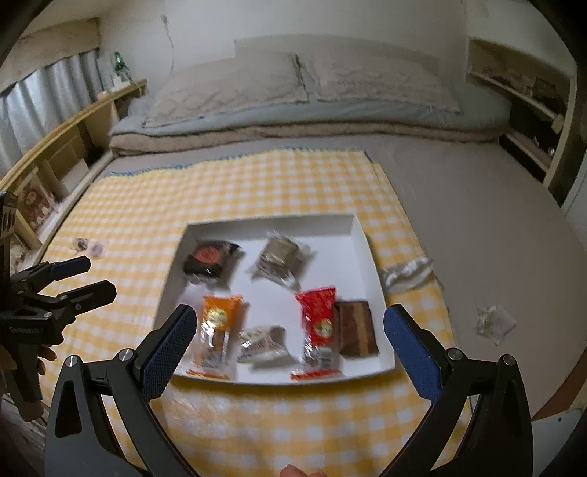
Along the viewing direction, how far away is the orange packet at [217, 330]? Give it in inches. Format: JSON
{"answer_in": 10.9}

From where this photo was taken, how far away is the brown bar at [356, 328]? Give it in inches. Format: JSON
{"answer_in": 11.2}

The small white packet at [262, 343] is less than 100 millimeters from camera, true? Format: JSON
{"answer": false}

